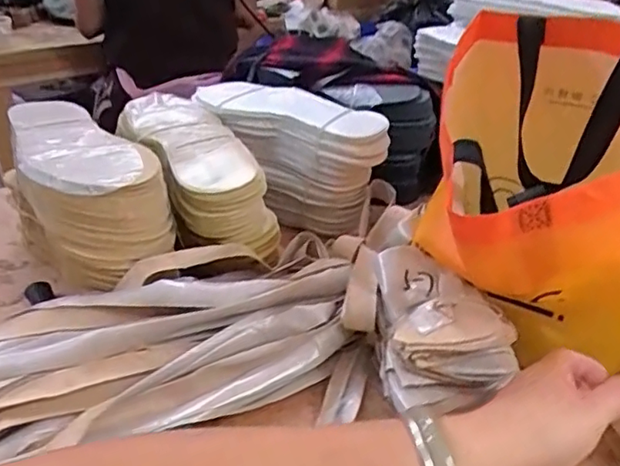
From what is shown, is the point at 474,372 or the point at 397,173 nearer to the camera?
the point at 474,372

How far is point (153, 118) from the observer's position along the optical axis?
656 millimetres

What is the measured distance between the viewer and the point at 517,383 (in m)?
0.37

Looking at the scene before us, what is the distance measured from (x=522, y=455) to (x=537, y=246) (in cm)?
13.9

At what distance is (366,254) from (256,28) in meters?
1.12

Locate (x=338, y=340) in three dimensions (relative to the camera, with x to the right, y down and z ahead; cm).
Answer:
(2.5, 9.4, 51.3)

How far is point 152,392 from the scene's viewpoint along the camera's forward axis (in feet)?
1.47

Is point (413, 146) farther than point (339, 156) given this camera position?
Yes

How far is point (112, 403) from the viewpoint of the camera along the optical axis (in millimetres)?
436

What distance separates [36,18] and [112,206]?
1.48 metres

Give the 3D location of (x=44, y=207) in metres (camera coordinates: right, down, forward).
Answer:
(-0.229, -0.022, 0.505)

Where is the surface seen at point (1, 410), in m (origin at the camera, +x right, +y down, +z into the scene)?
(-0.224, 0.129, 0.426)

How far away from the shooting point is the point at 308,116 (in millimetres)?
681

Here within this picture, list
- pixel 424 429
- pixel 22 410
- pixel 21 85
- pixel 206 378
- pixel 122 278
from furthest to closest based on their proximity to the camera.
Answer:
1. pixel 21 85
2. pixel 122 278
3. pixel 206 378
4. pixel 22 410
5. pixel 424 429

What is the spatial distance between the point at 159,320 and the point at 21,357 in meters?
0.11

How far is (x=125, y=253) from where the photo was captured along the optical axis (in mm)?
523

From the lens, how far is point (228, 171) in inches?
21.62

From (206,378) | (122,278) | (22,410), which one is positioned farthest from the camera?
(122,278)

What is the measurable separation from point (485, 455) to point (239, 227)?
0.33 m

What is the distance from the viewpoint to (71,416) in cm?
42.7

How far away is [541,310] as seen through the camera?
50.8 cm

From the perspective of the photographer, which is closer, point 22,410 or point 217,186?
point 22,410

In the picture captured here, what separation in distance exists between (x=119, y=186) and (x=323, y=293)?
0.665ft
